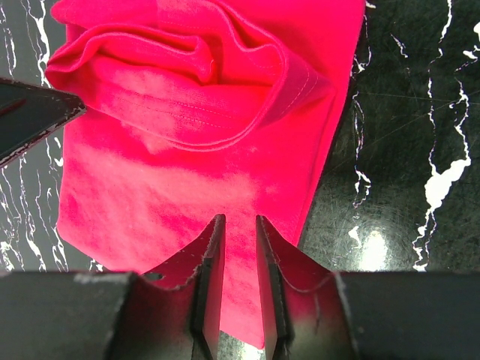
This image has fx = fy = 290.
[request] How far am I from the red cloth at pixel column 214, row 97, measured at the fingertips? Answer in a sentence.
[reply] The straight-line distance between the gripper tips and the red cloth at pixel column 214, row 97 is 6.8 cm.
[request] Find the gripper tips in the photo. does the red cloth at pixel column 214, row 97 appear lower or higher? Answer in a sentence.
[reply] In the photo, the red cloth at pixel column 214, row 97 appears higher than the gripper tips.
